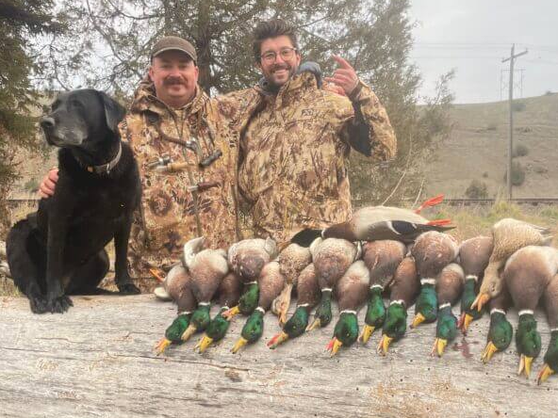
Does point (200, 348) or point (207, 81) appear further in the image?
point (207, 81)

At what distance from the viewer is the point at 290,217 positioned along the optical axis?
4357mm

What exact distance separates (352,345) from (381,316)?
0.18 m

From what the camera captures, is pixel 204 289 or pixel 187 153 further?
pixel 187 153

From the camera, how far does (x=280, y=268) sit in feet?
8.72

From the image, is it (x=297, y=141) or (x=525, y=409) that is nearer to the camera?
(x=525, y=409)

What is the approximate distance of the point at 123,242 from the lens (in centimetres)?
343

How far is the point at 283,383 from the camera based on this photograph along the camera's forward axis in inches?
91.4

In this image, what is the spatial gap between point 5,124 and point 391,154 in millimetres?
7311

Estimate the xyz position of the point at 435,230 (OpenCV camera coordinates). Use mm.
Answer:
(758, 105, 2580)

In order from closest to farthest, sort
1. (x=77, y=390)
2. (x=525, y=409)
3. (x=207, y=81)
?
(x=525, y=409) < (x=77, y=390) < (x=207, y=81)

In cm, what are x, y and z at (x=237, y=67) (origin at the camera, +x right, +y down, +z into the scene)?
(-87, -297, 1185)

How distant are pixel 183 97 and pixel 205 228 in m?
1.01

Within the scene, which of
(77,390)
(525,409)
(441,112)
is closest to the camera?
(525,409)

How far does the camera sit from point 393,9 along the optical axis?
14059 millimetres

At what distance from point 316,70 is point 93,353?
9.48ft

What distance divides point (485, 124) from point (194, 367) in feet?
266

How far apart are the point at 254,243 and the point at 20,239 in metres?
1.56

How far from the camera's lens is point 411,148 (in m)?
13.5

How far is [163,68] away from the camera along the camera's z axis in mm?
4191

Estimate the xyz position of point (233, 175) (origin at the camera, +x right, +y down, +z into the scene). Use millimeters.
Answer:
(-375, -268, 4567)

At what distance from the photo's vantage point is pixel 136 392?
243 cm

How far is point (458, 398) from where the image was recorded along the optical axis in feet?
6.92
